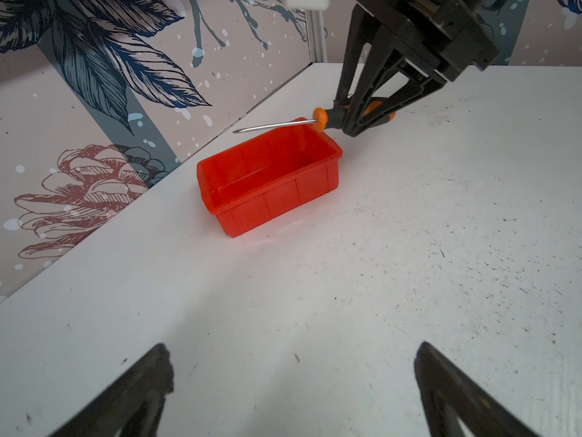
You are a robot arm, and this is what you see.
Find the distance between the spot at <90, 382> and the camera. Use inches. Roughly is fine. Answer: About 10 inches.
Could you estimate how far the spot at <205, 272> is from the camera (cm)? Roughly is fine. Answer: About 33 centimetres.
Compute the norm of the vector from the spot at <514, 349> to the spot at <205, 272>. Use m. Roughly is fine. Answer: About 0.32 metres.
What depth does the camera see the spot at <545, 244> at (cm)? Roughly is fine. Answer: About 26 centimetres.
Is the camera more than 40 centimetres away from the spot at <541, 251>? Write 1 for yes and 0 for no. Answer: 0
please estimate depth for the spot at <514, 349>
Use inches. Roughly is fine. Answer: About 8 inches.
